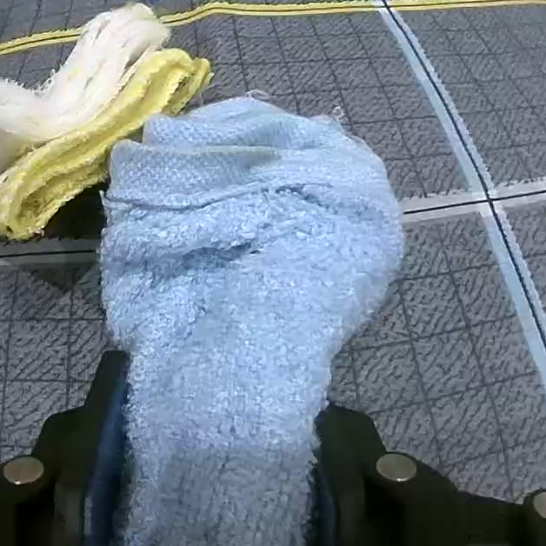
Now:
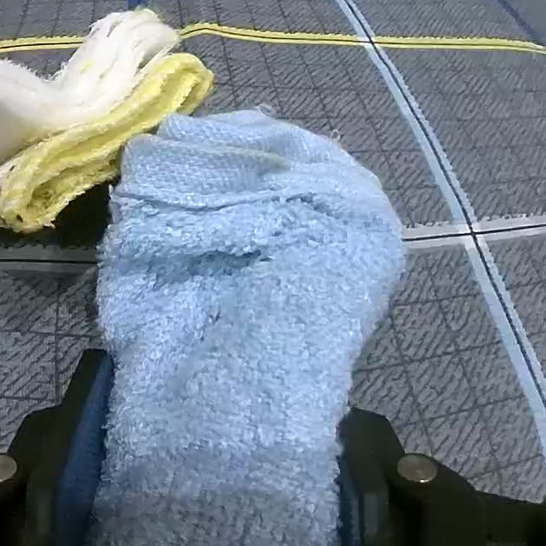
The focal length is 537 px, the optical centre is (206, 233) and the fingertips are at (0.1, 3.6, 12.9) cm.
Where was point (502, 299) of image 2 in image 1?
[519, 269]
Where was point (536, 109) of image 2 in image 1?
out of view
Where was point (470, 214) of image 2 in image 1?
[487, 180]
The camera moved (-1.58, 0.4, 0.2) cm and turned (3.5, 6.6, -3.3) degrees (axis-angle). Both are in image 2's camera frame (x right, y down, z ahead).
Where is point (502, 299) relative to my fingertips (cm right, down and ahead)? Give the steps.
In image 1: (519, 269)
Lens distortion: large, but it has little effect on this depth
With the camera's turn undone = (519, 269) rotated by (-3.5, -6.6, 3.3) degrees = (439, 315)
Disparity in x = 439 - 502 = -63 px
Pixels from centre = 439 - 206 = 233 px
Depth = (focal length * move right - pixels from centre * move ahead) / disparity = (537 * (-1.58) - 233 * 0.2) / (-63) = (-848.46 - 46.6) / (-63) = -895.06 / (-63) = 14.2 cm
Right of the camera ≈ 8.9 cm
Down from the camera ≈ 2.0 cm
Offset = (right, down, depth) - fingertips = (8.9, 2.0, 14.2) - (0.1, 3.6, 12.9) = (8.8, -1.6, 1.3) cm
Between the fingers? no
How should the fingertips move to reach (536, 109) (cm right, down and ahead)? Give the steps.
In image 1: out of view, so can't triangulate
Depth ≈ 19.8 cm
Right of the camera ≈ 14.4 cm
Down from the camera ≈ -5.4 cm
Offset = (right, down, depth) - fingertips = (14.4, -5.4, 19.8) - (0.1, 3.6, 12.9) = (14.3, -9.0, 6.9) cm
Between the fingers? no
